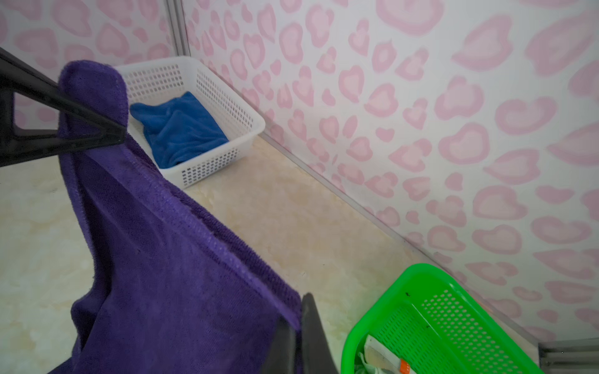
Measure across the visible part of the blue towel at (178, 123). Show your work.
True size ≈ 16.7 cm
Edges: (147, 140), (206, 109)
Apparent size = √((206 − 147)² + (140 − 109)²) = 67 px
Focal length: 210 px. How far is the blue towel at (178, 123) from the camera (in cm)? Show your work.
Depth = focal length × true size ÷ apparent size = 210 × 16.7 ÷ 67 = 52.3 cm
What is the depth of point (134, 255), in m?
0.198
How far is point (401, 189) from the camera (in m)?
0.476
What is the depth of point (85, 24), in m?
0.497
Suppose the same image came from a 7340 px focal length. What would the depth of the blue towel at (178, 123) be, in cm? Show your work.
Depth = focal length × true size ÷ apparent size = 7340 × 16.7 ÷ 67 = 1829.5 cm
